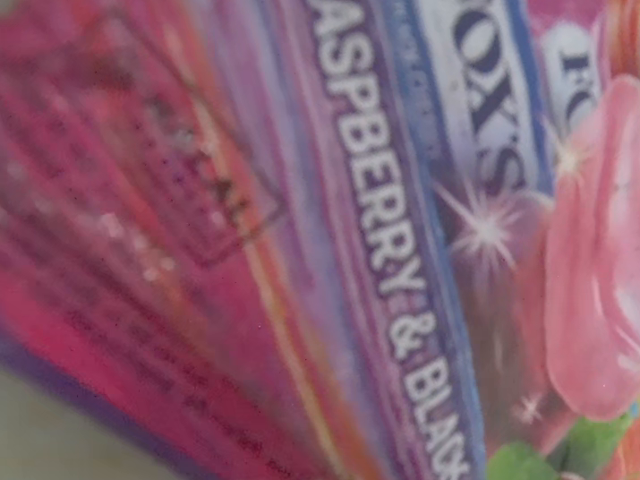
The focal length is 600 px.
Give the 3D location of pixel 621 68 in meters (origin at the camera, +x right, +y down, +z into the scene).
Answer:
(0.046, -0.025, 0.084)

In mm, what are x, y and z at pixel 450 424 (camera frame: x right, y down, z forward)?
(17, 23, 76)

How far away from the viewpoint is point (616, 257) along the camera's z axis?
0.291 feet

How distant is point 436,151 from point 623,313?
47 mm

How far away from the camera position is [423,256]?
0.072 m

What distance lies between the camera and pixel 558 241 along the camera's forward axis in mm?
81

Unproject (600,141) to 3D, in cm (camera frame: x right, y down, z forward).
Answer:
(4.2, -1.4, 8.3)

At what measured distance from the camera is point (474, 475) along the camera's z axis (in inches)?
3.12

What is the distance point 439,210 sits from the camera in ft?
0.236

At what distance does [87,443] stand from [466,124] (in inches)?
2.27

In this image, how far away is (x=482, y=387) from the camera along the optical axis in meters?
0.078

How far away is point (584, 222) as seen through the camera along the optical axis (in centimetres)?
8.3

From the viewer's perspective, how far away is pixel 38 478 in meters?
0.079

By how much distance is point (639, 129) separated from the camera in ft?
0.291
